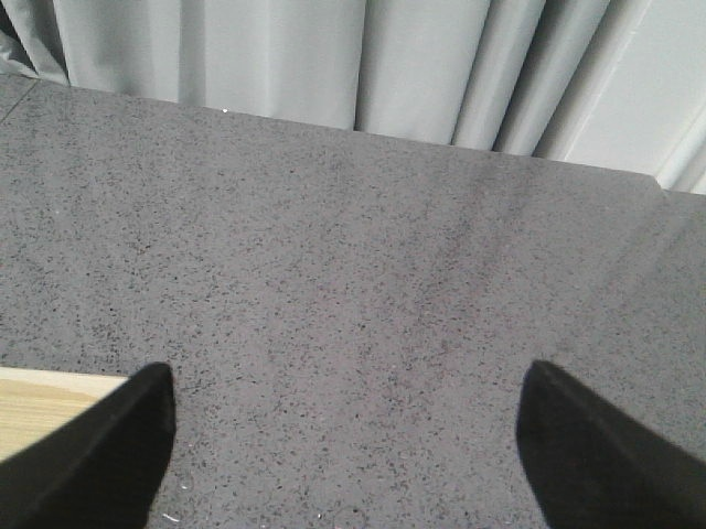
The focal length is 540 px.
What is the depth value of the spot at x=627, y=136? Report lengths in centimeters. about 59.8 cm
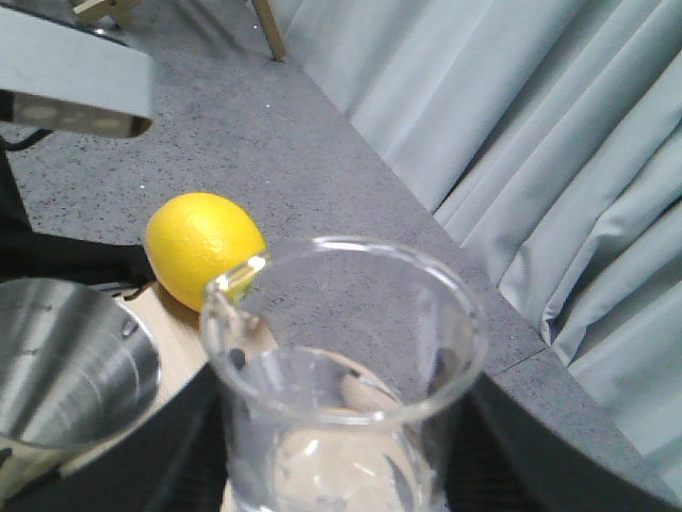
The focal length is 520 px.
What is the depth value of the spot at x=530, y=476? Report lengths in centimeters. about 6.9 cm
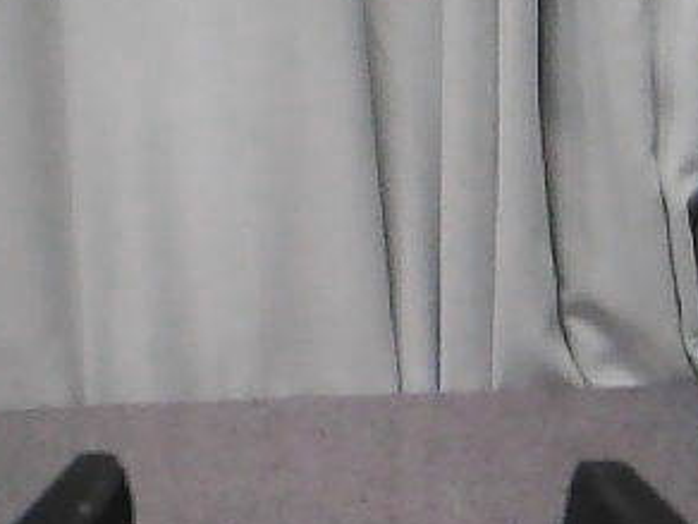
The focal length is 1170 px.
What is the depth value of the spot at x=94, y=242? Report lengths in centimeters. about 72.8 cm
